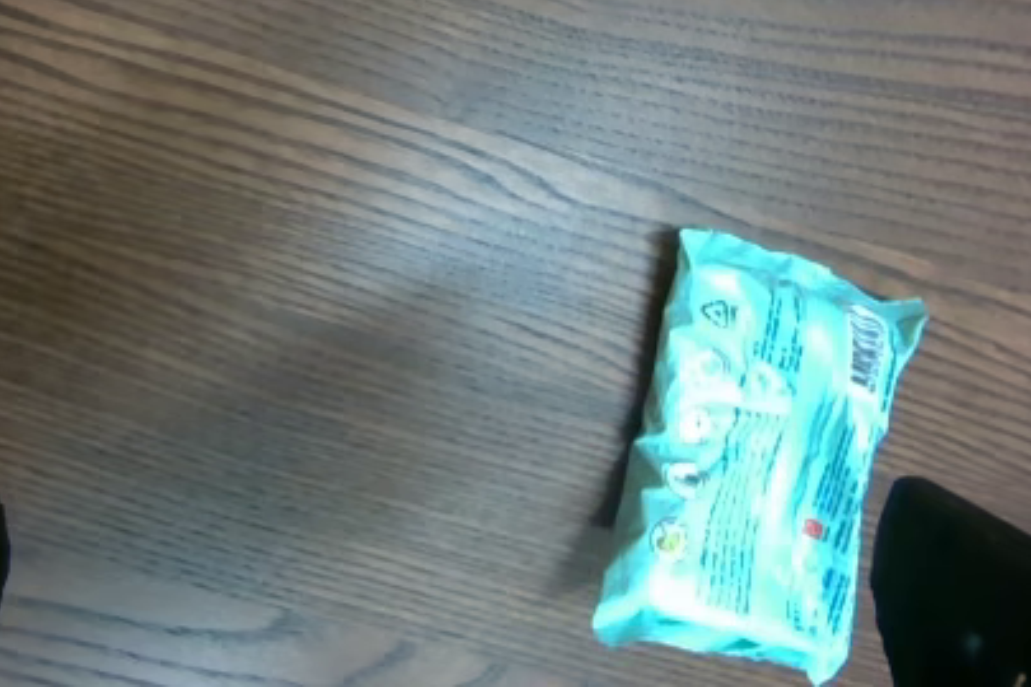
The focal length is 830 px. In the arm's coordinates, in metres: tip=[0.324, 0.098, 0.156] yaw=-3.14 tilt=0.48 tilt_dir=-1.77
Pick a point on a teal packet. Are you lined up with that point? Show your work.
Teal packet: pixel (785, 354)
Where the gripper would land: (369, 344)
Gap right in the image ~ 0.126 m
Gap up in the image ~ -0.001 m
Image right, in the arm's axes = (cos(yaw), sin(yaw)) = (cos(-3.14), sin(-3.14)) = (-1.000, -0.002)
Image up, in the arm's axes = (-sin(yaw), cos(yaw)) = (0.002, -1.000)
Move = gap right * image right + gap up * image up = 0.126 * (-1.000, -0.002) + (-0.001) * (0.002, -1.000) = (-0.126, 0.001) m
Goal = tip + move = (0.324, 0.098) + (-0.126, 0.001) = (0.198, 0.099) m
Distance to move = sqrt((-0.126)**2 + 0.001**2) = 0.126 m
Lined up (within 0.02 m)? 0.126 >= 0.02, so no
